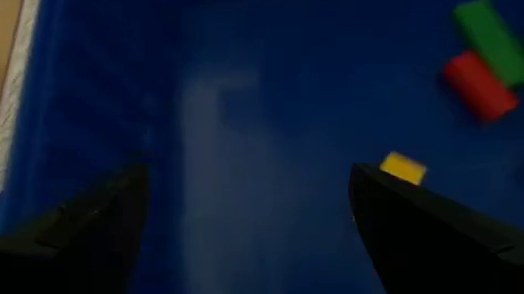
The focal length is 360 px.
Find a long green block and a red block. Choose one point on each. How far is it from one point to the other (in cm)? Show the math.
Long green block: pixel (491, 39), depth ≈ 32.8 cm
Red block: pixel (491, 100), depth ≈ 30.1 cm
Gap across the image ≈ 6.1 cm
Depth gap = 32.8 - 30.1 = 2.7 cm
Distance = √(gap across the image² + depth gap²) = √(6.1² + 2.7²) = 6.7 cm
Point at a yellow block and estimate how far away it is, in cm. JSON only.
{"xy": [398, 165], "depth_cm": 28.9}
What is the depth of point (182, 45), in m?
0.396
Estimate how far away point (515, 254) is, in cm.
5.7
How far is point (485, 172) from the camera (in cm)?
30.3
